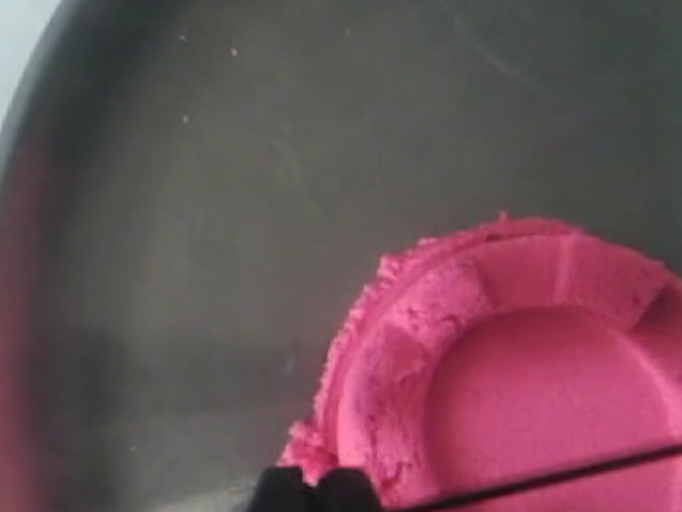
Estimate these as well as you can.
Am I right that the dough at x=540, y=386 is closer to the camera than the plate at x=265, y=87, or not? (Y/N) Y
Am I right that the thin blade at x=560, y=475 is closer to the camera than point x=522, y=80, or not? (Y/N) Y
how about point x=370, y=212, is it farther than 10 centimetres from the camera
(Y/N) Y
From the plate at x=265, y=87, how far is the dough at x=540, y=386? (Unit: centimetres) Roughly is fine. 8 centimetres
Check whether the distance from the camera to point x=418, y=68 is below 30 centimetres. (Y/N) Y
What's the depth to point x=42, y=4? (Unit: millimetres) 196 millimetres
